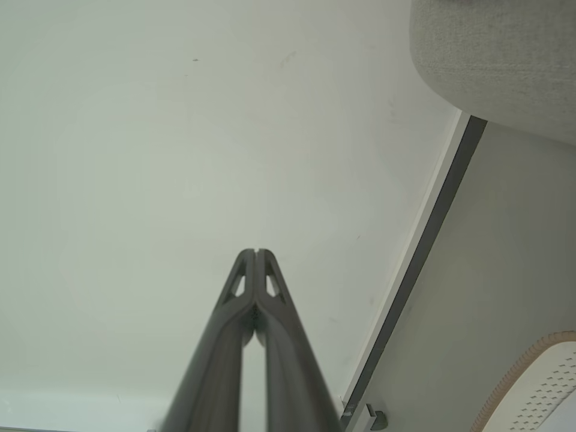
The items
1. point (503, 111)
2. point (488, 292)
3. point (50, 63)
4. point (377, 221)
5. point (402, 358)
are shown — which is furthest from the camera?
point (402, 358)

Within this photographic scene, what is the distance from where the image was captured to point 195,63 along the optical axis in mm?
527

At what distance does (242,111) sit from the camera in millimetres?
574

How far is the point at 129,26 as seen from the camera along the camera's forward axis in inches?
19.15

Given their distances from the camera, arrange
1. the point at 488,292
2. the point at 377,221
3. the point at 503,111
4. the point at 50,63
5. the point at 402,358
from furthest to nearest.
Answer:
the point at 402,358
the point at 377,221
the point at 488,292
the point at 50,63
the point at 503,111

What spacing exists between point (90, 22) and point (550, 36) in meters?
0.609

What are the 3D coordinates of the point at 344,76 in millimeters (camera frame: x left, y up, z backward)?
(-104, 260, -575)

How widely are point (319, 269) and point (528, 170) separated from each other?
462mm

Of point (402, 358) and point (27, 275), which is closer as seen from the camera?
point (27, 275)

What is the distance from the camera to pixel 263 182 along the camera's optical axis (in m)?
0.641

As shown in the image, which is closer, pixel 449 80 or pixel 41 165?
pixel 449 80

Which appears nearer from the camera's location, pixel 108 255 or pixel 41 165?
pixel 41 165

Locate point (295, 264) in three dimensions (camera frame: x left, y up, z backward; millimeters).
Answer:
(-18, -126, -749)

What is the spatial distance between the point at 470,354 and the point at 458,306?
0.103 meters

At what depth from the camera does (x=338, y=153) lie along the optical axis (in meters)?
0.638

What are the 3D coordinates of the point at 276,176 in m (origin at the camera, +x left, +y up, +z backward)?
(0.026, 0.084, -0.641)

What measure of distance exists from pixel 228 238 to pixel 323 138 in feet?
1.009

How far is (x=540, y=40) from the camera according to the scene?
0.644 feet

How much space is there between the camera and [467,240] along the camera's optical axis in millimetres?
670

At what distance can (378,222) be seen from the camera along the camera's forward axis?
726mm

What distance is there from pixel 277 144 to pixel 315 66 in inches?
6.11

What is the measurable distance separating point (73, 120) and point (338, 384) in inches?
42.42

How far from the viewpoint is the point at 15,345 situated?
731 mm
